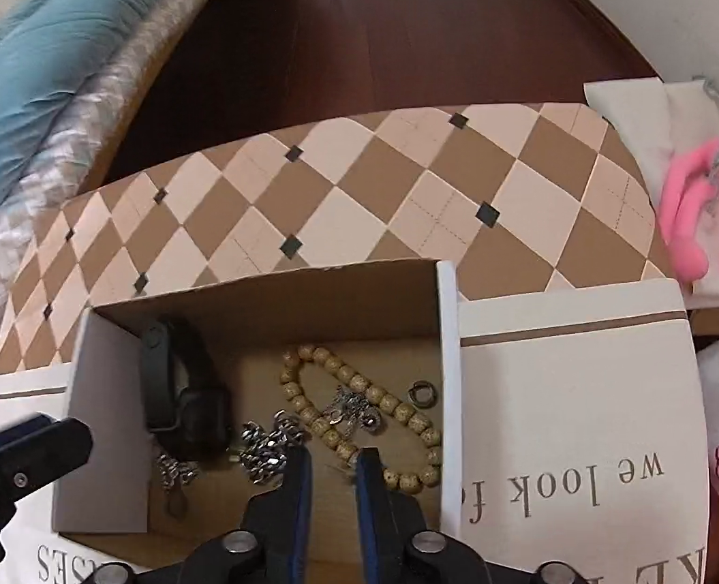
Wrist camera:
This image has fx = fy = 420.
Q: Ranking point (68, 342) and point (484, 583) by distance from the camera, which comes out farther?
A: Point (68, 342)
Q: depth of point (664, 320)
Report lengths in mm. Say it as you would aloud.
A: One hundred eighty-six millimetres
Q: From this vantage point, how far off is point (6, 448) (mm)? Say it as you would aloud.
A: Ninety-one millimetres
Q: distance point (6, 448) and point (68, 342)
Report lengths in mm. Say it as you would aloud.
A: Two hundred twenty-six millimetres
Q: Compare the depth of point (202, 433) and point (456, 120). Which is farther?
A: Point (456, 120)
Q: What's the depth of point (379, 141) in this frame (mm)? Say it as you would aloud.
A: Two hundred eighty-five millimetres
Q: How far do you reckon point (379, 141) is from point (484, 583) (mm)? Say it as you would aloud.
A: Two hundred seventy-seven millimetres
